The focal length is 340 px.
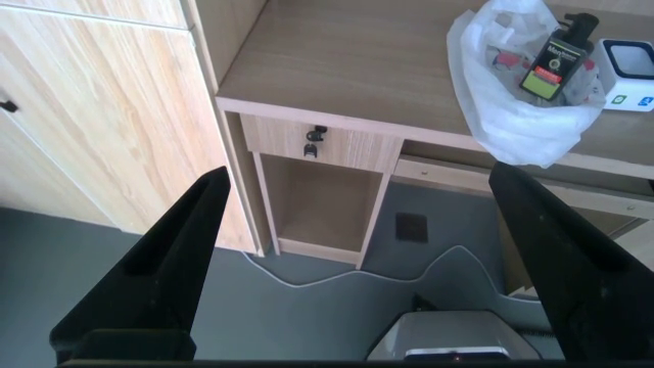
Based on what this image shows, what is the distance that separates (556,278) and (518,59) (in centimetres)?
63.5

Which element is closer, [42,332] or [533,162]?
[533,162]

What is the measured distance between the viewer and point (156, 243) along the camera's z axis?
0.300ft

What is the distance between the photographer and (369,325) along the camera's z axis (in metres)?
0.969

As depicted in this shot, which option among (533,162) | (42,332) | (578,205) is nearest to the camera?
(533,162)

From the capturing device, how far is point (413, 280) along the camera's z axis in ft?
3.440

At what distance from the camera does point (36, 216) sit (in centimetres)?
111.7

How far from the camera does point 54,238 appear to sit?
1075mm

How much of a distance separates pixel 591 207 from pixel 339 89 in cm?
49.2

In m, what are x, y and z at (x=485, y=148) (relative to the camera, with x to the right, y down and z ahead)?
(0.232, -0.062, 0.493)

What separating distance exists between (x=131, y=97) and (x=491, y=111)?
21.47 inches

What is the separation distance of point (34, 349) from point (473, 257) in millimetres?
1289

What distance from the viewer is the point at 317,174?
3.660ft

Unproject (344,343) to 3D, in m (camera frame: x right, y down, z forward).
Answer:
(0.049, 0.424, 0.940)

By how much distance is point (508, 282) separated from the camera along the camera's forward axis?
3.397ft

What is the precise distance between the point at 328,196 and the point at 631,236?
72.2cm

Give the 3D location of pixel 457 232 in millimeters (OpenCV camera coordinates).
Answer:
(442, 140, 1150)

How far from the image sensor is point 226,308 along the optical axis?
0.979m

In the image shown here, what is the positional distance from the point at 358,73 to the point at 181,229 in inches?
20.55

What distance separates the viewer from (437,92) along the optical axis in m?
0.550

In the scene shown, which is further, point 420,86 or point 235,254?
point 235,254

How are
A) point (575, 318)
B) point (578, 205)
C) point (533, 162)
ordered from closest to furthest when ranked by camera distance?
point (575, 318) < point (533, 162) < point (578, 205)
